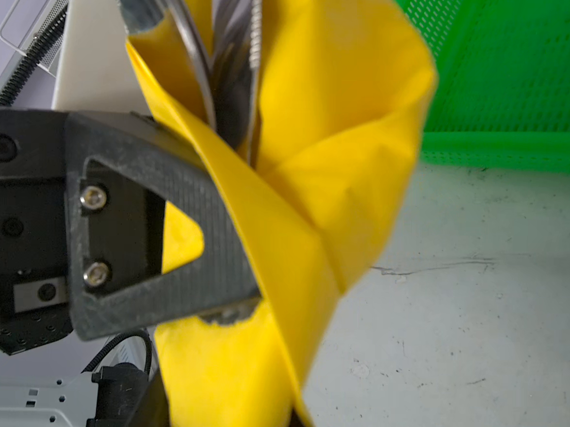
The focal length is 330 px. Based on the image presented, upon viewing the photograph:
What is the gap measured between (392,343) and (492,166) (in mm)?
181

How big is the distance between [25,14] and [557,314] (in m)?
0.678

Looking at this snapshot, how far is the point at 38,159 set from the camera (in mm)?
86

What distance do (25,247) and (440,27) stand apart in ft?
1.592

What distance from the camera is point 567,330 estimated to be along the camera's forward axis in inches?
11.47

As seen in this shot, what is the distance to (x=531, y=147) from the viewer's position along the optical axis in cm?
26.1

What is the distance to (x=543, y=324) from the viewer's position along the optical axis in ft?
0.985

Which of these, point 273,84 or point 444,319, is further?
point 444,319

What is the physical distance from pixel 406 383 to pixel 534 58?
0.323 meters

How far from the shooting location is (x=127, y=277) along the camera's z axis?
93 millimetres

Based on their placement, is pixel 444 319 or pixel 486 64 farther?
pixel 486 64

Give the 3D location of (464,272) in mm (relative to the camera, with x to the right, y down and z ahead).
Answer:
(154, 47, 343)

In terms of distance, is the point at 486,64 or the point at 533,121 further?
the point at 486,64

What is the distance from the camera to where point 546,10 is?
397 millimetres

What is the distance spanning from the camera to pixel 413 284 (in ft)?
1.190

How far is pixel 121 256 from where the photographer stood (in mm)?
91

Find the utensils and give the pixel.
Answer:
[236, 37]

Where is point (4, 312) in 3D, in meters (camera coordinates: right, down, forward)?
(-0.093, 0.032, 0.093)
